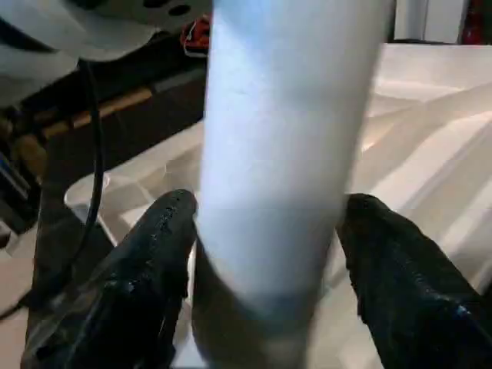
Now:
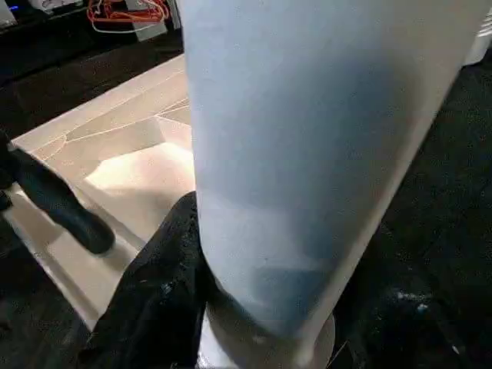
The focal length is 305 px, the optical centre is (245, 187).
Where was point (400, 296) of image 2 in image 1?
on the gripper
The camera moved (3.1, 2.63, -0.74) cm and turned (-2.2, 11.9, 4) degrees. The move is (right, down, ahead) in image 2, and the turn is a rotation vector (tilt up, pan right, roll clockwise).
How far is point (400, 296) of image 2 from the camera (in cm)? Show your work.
Same point in image 1: it moves with the camera, so can't triangulate
Depth ≈ 6.0 cm
